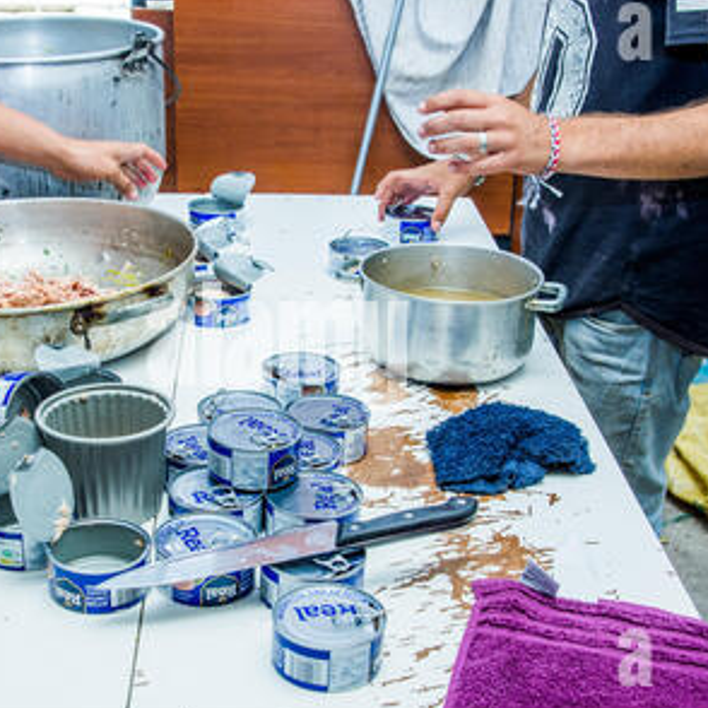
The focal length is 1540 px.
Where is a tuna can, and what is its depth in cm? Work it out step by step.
Pixel: (328, 636)
Edge pixels: (273, 636), (381, 639)
Apparent size = sqrt((381 - 273)**2 + (639 - 636)**2) = 108 px
Physical size ~ 8.5 cm
Depth = focal length * physical size / apparent size = 1540 * 8.5 / 108 = 121.2 cm
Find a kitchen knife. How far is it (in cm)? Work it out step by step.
Pixel: (297, 545)
Edge pixels: (104, 583), (475, 506)
Apparent size = sqrt((475 - 104)**2 + (583 - 506)**2) = 379 px
Physical size ~ 31.8 cm
Depth = focal length * physical size / apparent size = 1540 * 31.8 / 379 = 129.2 cm
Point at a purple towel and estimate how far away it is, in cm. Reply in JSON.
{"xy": [588, 658], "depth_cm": 123.9}
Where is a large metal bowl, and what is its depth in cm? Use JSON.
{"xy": [51, 256], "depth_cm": 187.4}
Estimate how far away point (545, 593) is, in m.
1.31
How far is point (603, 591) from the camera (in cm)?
132.4
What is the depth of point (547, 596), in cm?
130.8
